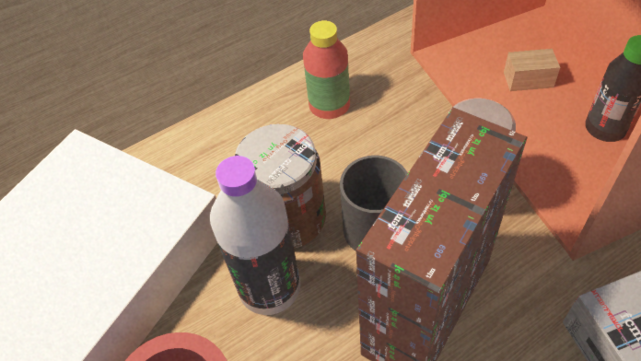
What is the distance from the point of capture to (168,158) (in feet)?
2.437

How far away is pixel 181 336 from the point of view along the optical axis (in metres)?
0.559

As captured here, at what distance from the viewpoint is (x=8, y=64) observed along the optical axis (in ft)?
7.262

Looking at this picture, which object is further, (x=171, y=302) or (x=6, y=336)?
(x=171, y=302)

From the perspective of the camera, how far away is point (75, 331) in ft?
1.798

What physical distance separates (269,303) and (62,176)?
0.259m

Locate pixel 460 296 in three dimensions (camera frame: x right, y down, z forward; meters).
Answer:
(0.120, 0.099, 0.526)

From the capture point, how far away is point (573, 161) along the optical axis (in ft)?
2.267

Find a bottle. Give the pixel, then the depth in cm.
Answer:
(326,72), 69.8 cm

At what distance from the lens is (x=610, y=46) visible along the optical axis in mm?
758

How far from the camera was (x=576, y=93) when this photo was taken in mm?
751

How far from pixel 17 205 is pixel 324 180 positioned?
32.2 centimetres

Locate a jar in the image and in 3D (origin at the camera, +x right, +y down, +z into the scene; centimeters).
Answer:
(289, 175), at (-2.8, -0.5, 57.1)

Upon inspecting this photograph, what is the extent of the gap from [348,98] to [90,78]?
163.2 cm

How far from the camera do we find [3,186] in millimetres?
1887

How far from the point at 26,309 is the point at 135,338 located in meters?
0.100

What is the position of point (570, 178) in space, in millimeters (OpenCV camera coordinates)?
(278, -3, 678)

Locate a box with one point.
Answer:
[434,243]
